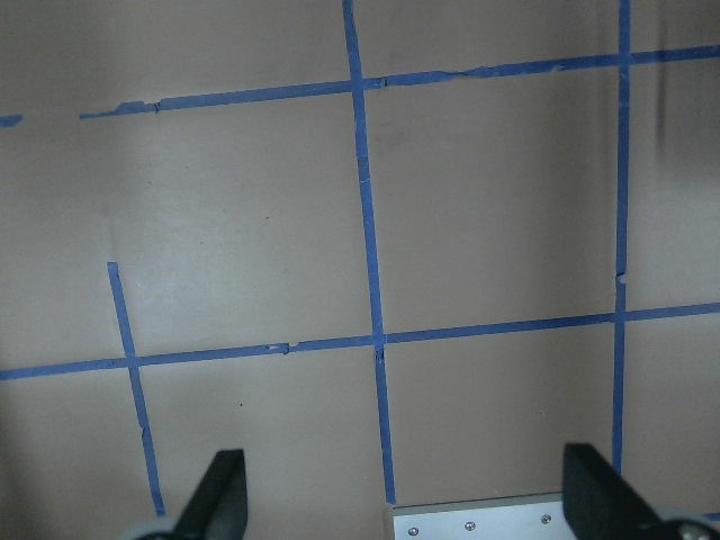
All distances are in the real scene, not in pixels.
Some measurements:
The distance separating the spot at pixel (207, 370) and the spot at pixel (285, 152) is roughly 230 millimeters.
The distance between the lens and the spot at pixel (402, 262) is 503 millimeters.
The depth of the spot at pixel (405, 151) is 479 millimeters.
The image puts the spot at pixel (285, 152) at a depth of 478 millimeters.
The spot at pixel (405, 151) and the spot at pixel (217, 21) sit about 198 millimeters from each other.
Between the spot at pixel (207, 370) and the spot at pixel (217, 21), the object deeper in the scene is the spot at pixel (207, 370).
The Euclidean distance from the spot at pixel (587, 347) to the spot at pixel (530, 231) measures 135 millimeters.
The estimated depth of the spot at pixel (530, 231) from the camera is 497 millimeters.
